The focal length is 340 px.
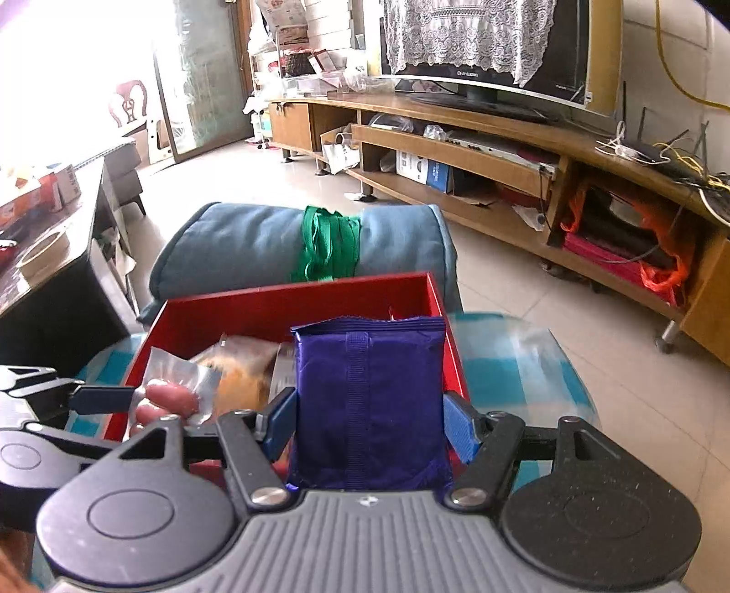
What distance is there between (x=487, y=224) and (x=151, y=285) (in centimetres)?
78.9

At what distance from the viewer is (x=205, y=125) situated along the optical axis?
2169mm

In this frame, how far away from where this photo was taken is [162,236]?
4.032ft

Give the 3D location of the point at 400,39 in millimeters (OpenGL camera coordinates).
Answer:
(109, 956, -875)

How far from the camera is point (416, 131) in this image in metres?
0.911

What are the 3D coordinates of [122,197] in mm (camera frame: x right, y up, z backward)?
(-1178, 574, -1242)

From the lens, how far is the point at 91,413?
0.153 m

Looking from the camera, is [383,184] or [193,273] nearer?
[193,273]

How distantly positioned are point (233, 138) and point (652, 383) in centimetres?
299.0

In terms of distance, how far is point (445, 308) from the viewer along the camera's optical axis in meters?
0.366

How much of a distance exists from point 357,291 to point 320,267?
65 mm

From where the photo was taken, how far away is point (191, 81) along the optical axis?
1.869 m

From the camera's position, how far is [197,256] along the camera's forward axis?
346 millimetres

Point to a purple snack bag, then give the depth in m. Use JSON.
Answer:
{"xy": [370, 397], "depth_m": 0.135}

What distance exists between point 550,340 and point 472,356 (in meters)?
0.095

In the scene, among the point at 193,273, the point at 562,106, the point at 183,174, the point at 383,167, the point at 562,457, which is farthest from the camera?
the point at 183,174

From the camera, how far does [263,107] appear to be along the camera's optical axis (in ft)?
5.658

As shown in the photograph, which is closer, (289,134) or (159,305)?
(159,305)
